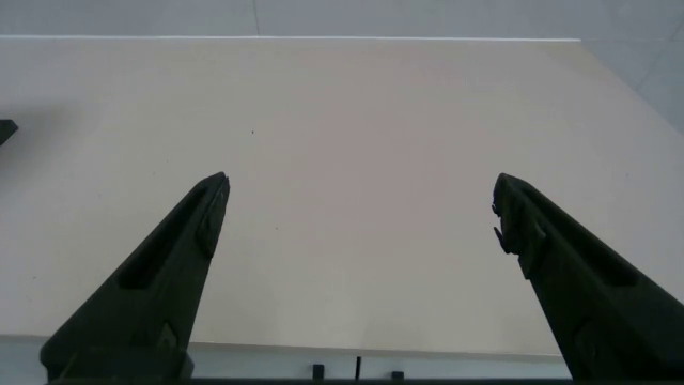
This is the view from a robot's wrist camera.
Which sits further from the lens, the point at (577,329) or the point at (550,180)?
the point at (550,180)
Which is further off, the point at (22,253) or the point at (419,31)?
the point at (419,31)
depth from camera for the point at (617,360)
No need to be exact.
approx. 0.07 m
Please report how much more distance separates the camera from the point at (42,87) than from the point at (252,172). No need to be exact.
approx. 0.12 m
Between the point at (617,360) and the point at (42,87), how far is it? No need to be exact.
approx. 0.65 m
